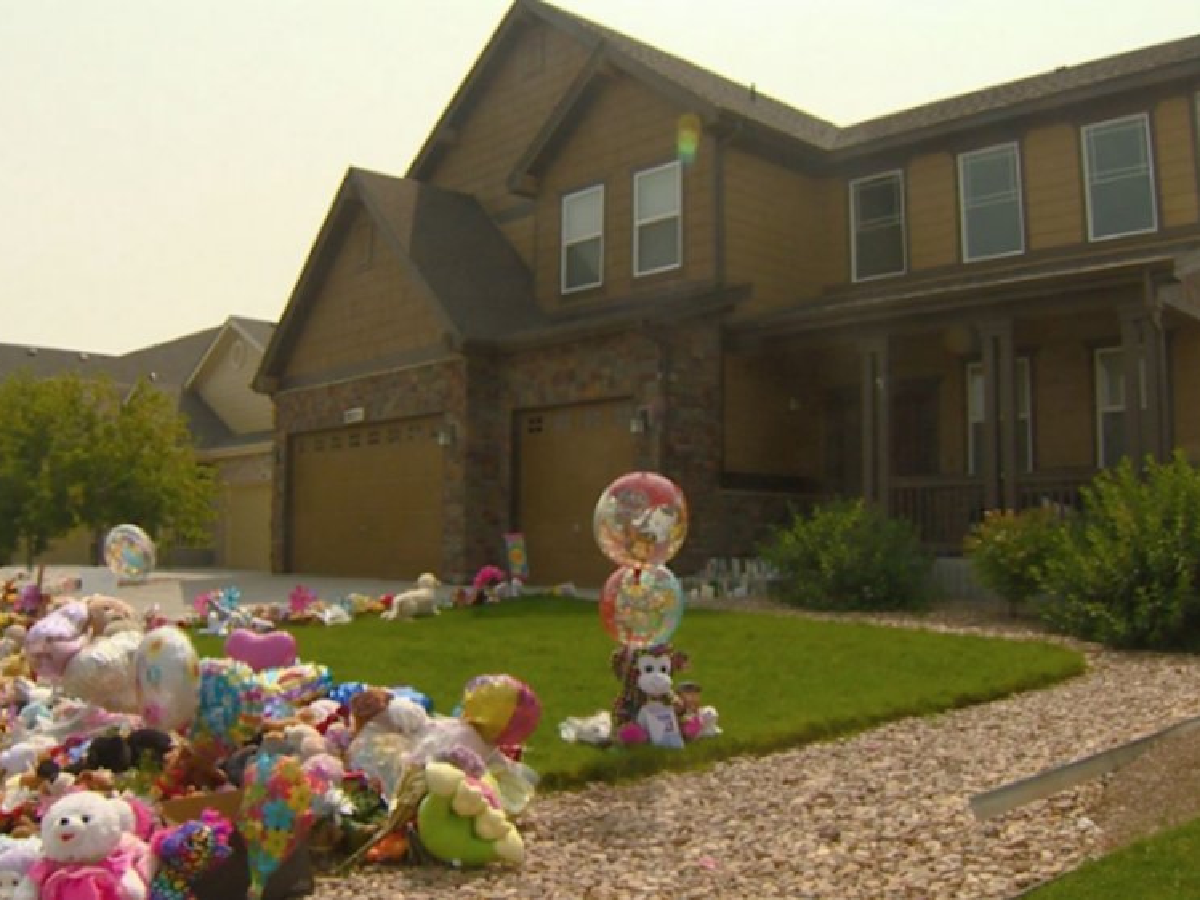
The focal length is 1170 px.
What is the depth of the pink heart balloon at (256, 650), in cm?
627.3
